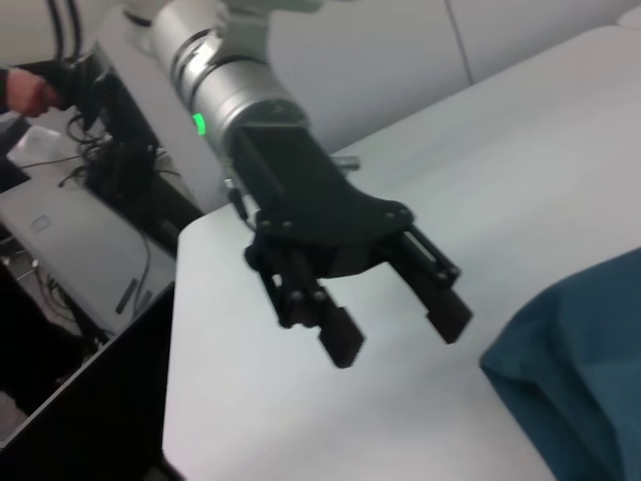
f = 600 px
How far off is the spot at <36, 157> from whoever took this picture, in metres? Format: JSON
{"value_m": 1.641}
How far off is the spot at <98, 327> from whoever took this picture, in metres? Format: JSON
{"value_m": 1.620}
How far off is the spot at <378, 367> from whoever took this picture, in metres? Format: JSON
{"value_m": 0.412}
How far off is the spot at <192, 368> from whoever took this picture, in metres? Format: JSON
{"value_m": 0.501}
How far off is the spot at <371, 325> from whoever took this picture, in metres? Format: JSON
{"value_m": 0.452}
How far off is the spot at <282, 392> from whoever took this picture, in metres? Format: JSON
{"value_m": 0.430}
